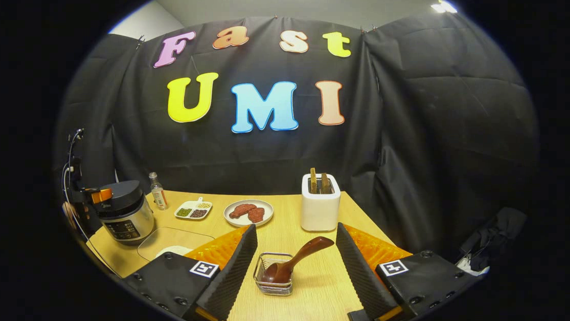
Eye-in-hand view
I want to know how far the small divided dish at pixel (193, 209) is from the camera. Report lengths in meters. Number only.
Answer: 0.634
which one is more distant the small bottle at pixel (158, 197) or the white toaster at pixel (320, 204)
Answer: small bottle
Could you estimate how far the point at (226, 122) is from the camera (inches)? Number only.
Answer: 33.9
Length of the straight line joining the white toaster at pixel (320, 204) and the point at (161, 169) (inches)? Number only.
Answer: 37.9
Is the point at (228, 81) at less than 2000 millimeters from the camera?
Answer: yes
